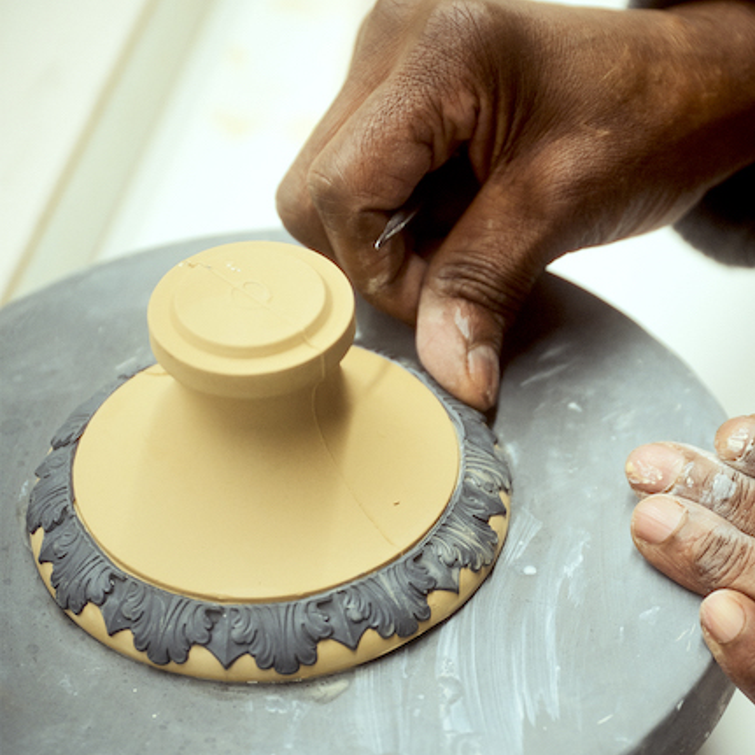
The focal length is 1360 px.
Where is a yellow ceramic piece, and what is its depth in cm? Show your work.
Pixel: (263, 452)
Opposite edges: (246, 246), (281, 677)
Span in the image = √((281 - 246)² + (677 - 246)²) = 432 px
True span ≈ 10.0 cm
Distance from the camera = focal length × true span / span in the image = 1360 × 10.0 / 432 = 31.5 cm
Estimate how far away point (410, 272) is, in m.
0.373
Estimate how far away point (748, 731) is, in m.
0.423
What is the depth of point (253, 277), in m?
0.310
